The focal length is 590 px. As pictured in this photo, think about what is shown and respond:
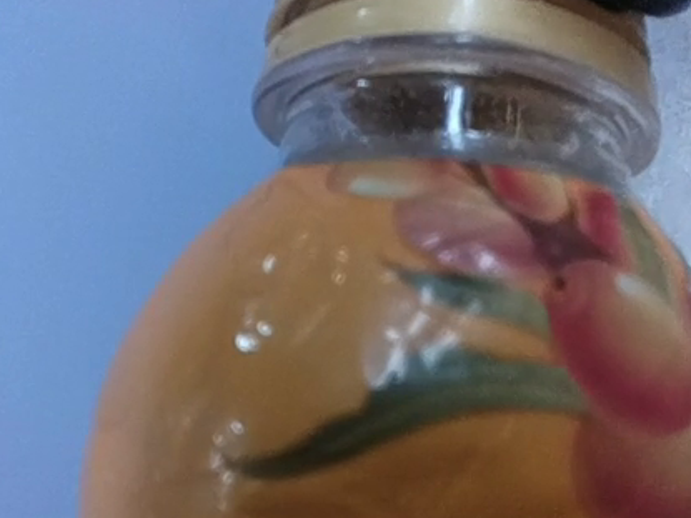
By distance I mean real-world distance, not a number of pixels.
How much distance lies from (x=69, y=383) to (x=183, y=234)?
217 millimetres

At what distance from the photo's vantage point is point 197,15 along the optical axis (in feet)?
2.335

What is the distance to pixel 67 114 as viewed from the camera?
1.959ft

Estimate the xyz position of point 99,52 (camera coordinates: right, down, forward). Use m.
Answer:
(-0.289, -0.247, 0.626)

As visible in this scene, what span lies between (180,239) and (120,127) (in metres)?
0.149

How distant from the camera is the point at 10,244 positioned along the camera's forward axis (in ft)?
1.790

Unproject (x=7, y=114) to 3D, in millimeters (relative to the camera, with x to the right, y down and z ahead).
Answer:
(-364, -162, 553)

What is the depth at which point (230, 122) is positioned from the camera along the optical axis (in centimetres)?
72.8

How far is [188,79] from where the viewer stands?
69.7 cm

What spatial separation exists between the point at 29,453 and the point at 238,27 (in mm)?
589

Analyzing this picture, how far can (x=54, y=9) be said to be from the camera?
593 mm

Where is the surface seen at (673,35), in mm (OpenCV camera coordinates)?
(301, -212, 461)

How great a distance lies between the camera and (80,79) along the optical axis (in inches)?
24.00

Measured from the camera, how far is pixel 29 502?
0.516 metres

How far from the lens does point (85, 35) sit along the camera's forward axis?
24.24 inches
